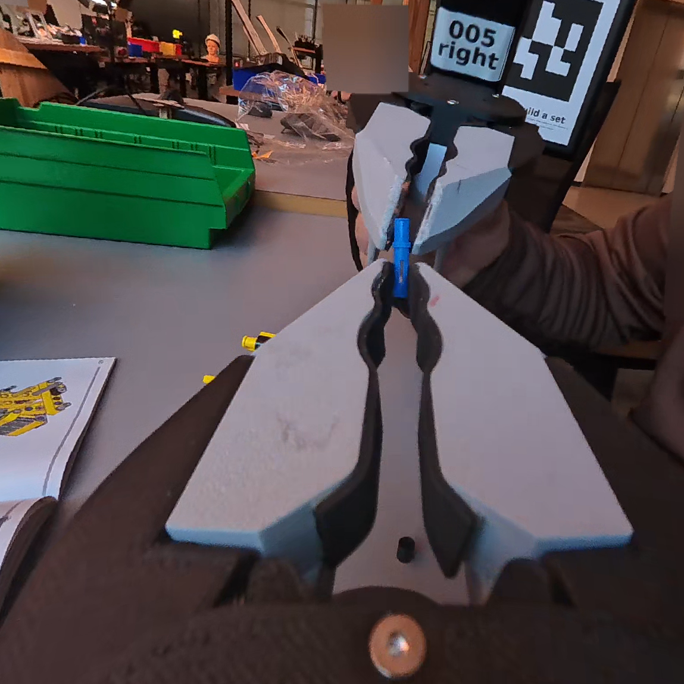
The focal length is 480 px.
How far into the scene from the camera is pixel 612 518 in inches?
2.50

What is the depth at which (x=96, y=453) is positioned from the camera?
263 millimetres

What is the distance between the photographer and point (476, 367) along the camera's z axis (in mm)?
90

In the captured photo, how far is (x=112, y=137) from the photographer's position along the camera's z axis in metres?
0.65

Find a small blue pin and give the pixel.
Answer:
(401,256)

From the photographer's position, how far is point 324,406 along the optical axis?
8.6 centimetres

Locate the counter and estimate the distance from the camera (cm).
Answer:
(129,296), 41.7 cm

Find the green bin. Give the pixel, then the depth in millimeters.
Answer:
(98, 172), 479 millimeters

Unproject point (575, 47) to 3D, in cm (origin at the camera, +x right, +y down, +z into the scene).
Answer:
(38.9, -48.7, 71.7)

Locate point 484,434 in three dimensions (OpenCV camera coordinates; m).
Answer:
(0.024, 0.015, 0.077)

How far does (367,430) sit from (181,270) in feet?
1.40

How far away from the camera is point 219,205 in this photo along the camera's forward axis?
1.624 ft

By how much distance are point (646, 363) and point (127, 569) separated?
0.54 meters

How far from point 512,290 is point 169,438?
33.3 centimetres

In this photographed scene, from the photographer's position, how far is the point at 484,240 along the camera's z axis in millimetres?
280

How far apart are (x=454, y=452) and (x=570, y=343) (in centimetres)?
40.0

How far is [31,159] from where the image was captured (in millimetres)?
472
